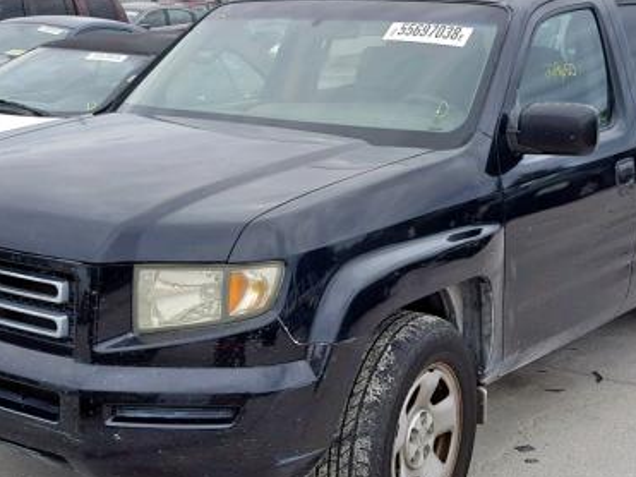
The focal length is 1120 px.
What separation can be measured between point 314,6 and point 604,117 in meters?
1.26

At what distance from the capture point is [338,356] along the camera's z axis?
312cm

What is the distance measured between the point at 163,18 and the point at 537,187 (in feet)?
53.0

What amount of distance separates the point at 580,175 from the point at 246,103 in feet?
4.26

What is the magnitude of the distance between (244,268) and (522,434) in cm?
205

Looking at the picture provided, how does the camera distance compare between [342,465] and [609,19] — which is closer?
[342,465]

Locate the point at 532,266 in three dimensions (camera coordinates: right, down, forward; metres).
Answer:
(0.77, 0.10, 4.02)

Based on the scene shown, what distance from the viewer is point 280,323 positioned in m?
3.03

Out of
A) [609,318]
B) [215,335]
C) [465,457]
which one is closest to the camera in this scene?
[215,335]

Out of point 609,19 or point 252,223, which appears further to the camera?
point 609,19

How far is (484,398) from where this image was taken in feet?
12.4

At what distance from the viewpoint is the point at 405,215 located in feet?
11.2

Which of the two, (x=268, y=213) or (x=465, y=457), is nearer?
(x=268, y=213)

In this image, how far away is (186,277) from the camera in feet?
9.99

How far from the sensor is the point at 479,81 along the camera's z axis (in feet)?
13.0

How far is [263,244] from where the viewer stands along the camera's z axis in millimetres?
3028

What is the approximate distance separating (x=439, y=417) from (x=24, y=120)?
4.56m

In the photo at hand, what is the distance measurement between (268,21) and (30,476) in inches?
79.7

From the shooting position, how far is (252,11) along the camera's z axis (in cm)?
477

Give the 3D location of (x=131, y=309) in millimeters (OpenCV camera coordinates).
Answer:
(-506, 193, 3052)

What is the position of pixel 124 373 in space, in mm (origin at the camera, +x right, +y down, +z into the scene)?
(-521, 362, 3027)

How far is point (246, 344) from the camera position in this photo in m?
3.02

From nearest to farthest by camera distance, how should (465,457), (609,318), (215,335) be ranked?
1. (215,335)
2. (465,457)
3. (609,318)
